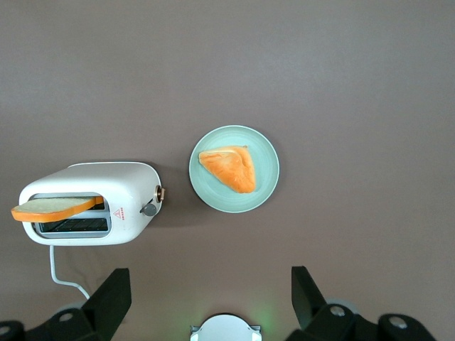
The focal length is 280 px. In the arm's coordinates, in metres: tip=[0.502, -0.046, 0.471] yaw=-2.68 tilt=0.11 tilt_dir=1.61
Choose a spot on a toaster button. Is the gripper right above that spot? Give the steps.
Toaster button: at (148, 209)
Spot straight below the gripper: (235, 149)
Error right in the image ≈ -0.158 m
Error up in the image ≈ -0.091 m
Image right, in the arm's axes = (cos(yaw), sin(yaw)) = (cos(-2.68), sin(-2.68)) = (-0.895, -0.445)
Image up, in the arm's axes = (-sin(yaw), cos(yaw)) = (0.445, -0.895)
Move = error right × image right + error up × image up = -0.158 × (-0.895, -0.445) + (-0.091) × (0.445, -0.895) = (0.101, 0.152) m
Target = tip + move = (0.502, -0.046) + (0.101, 0.152) = (0.603, 0.106) m
Distance to move = √(0.101² + 0.152²) = 0.182 m
Lined up (within 0.02 m)? 0.182 ≥ 0.02, so no
